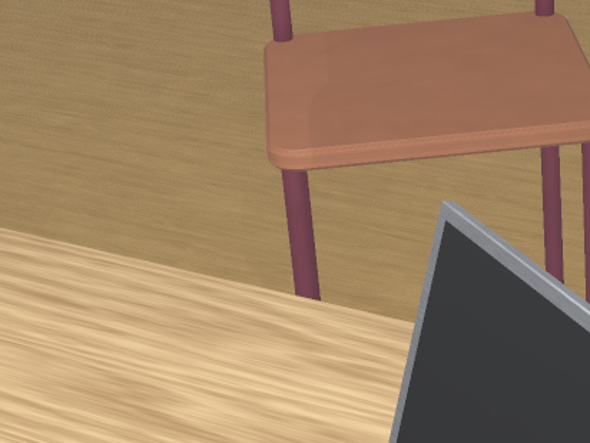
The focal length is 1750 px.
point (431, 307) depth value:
39.7 in
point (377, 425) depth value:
46.5 in
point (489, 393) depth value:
37.5 in
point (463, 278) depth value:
38.5 in
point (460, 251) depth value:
38.6 in
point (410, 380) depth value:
40.5 in
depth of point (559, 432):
35.1 in
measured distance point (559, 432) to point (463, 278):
4.8 in
